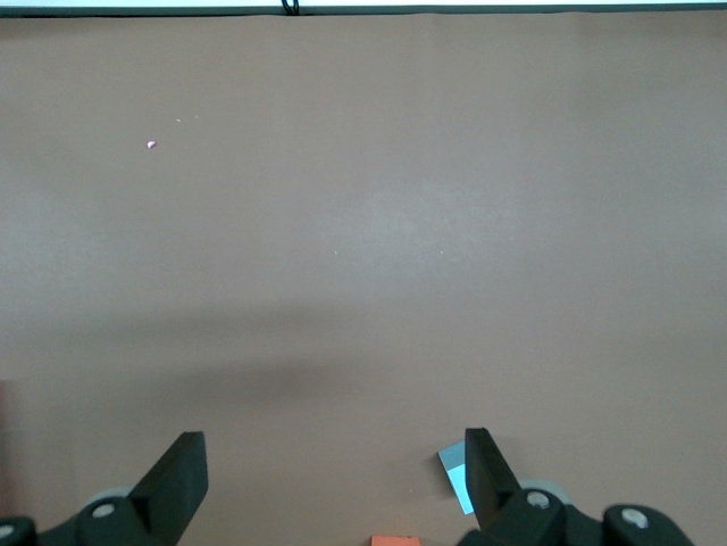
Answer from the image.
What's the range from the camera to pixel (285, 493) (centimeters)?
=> 57.2
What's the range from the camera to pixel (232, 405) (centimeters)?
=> 56.6
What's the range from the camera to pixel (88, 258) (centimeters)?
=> 55.5
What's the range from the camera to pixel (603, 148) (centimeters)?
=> 57.7
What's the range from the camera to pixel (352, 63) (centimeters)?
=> 56.3
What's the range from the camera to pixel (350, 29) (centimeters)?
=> 56.2
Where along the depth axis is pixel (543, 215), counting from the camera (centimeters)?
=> 57.6
